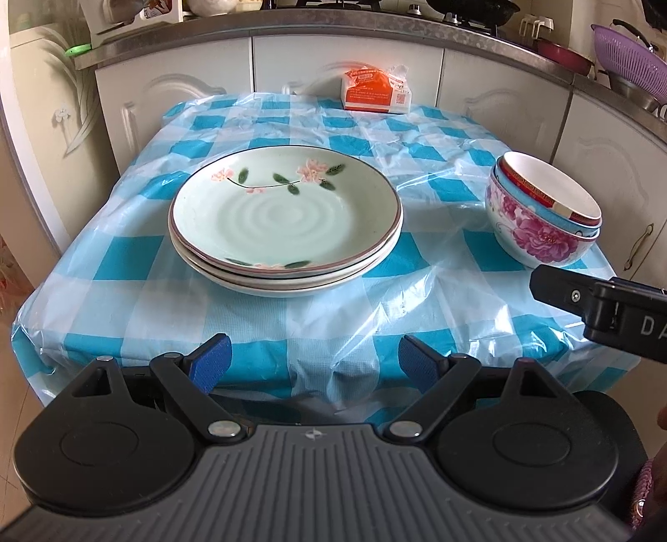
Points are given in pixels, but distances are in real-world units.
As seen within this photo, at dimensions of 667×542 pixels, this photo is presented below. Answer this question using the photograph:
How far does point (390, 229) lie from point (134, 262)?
19.5cm

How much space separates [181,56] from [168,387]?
64.9cm

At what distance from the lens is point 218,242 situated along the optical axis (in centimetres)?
20.2

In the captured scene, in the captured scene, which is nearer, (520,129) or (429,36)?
(429,36)

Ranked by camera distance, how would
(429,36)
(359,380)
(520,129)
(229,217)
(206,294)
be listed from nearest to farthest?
1. (359,380)
2. (206,294)
3. (229,217)
4. (429,36)
5. (520,129)

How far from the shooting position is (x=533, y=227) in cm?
19.4

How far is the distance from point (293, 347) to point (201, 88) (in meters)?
0.590

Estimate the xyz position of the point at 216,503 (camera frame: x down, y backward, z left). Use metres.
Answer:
(0.040, -0.038, 0.017)

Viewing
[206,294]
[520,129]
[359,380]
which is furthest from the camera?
[520,129]

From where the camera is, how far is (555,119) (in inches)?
21.84

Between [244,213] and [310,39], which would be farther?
[310,39]

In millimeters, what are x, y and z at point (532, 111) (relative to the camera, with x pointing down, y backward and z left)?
(-370, -554, -521)

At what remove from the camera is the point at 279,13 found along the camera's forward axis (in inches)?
16.60

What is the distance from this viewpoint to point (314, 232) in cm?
21.8

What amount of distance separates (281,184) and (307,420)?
0.187 m

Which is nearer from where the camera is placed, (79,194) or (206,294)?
(206,294)

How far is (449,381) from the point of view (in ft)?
0.255

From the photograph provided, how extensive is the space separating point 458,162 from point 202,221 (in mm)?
336

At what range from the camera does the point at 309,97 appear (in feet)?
1.803

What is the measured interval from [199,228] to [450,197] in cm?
24.9

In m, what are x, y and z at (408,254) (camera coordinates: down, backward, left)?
(-0.007, -0.236, -0.070)

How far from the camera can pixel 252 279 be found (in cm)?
16.4

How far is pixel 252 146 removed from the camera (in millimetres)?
375
